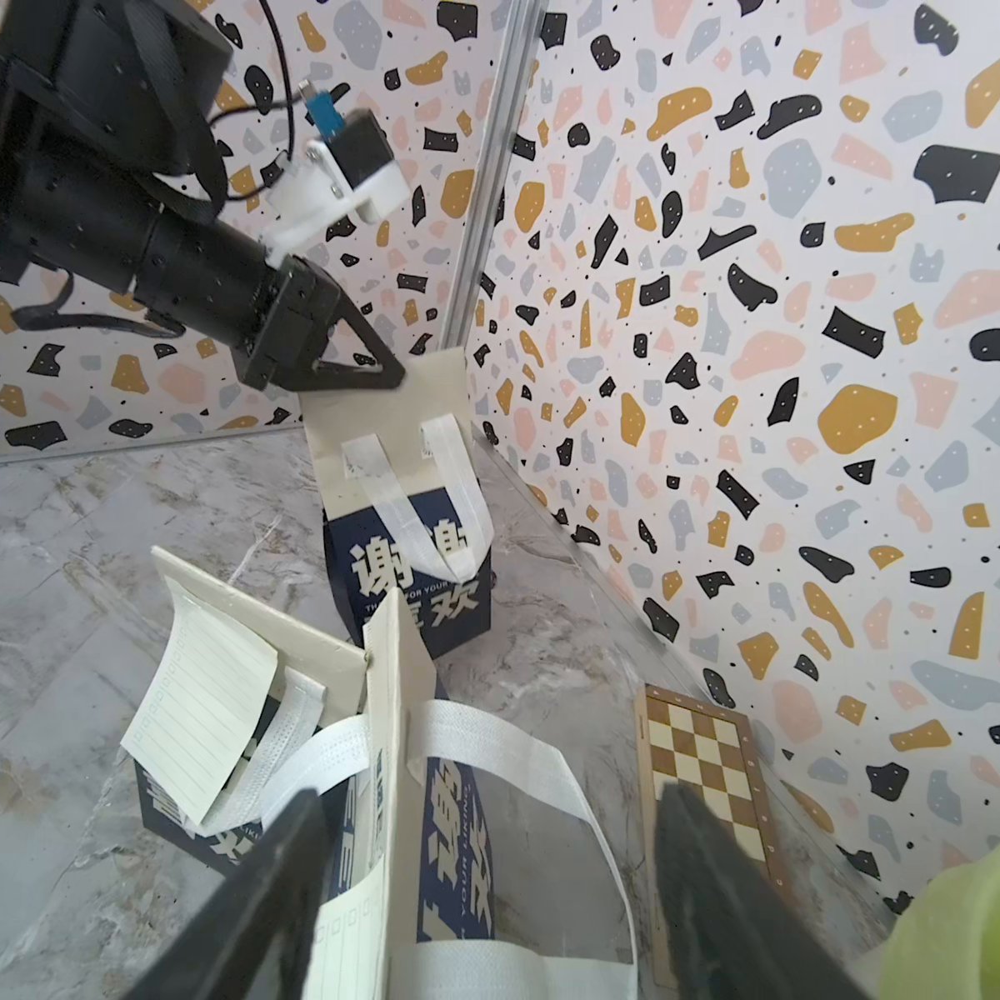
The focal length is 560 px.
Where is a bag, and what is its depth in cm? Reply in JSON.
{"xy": [409, 529], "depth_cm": 42.7}
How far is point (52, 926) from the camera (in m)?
0.362
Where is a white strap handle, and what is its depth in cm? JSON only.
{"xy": [453, 567], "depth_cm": 44.6}
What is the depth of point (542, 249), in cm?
77.8
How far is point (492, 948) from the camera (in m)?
0.210
